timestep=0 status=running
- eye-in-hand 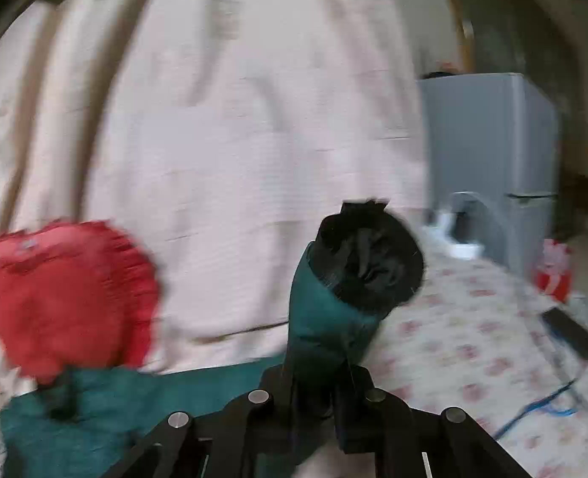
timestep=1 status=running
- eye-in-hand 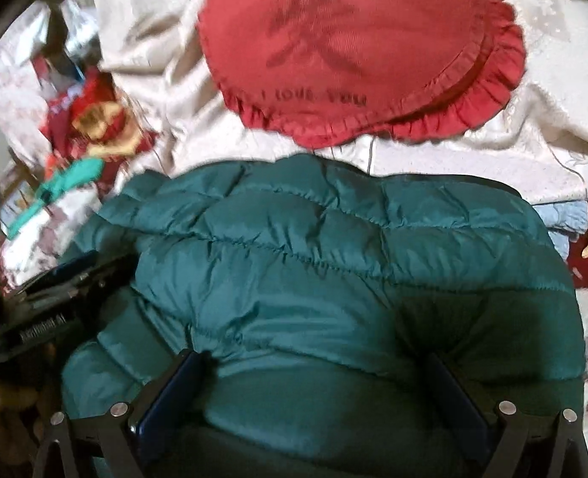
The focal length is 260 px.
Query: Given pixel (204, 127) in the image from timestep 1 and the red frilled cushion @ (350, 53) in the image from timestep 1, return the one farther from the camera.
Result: Pixel (204, 127) in the image from timestep 1.
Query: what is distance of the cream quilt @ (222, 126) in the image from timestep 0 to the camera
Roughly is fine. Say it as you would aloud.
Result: Forty-two centimetres.
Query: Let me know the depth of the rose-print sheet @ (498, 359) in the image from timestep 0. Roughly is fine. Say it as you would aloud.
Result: Twenty-four centimetres.
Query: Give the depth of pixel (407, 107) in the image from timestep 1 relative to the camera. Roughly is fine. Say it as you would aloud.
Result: Twenty-six centimetres.
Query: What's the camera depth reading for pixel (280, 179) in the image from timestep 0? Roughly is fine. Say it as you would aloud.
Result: Forty-two centimetres.
